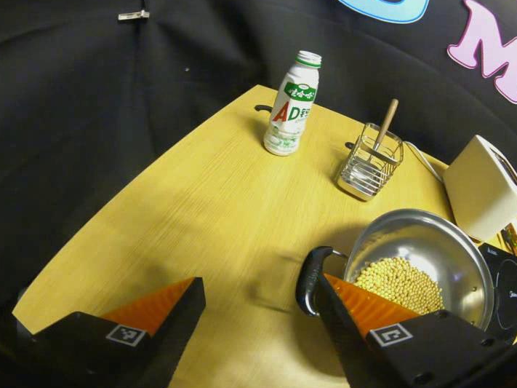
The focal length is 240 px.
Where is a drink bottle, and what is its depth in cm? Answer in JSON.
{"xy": [293, 104], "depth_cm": 32.8}
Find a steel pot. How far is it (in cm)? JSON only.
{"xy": [427, 240], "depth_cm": 28.1}
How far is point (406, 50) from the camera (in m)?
0.477
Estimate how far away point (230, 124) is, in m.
0.434
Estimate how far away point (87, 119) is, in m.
0.481
